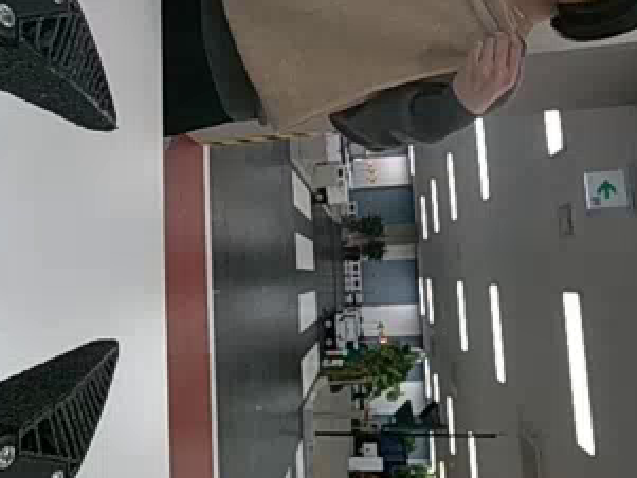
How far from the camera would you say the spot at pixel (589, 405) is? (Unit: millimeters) 3680 mm.
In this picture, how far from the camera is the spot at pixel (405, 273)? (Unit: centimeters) 953.8 cm.
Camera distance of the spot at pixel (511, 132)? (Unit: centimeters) 518.5 cm.
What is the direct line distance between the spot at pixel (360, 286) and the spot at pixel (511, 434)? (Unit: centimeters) 435.7 cm.
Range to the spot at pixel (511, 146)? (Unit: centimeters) 522.9 cm.
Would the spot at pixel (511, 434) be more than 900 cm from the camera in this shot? No.
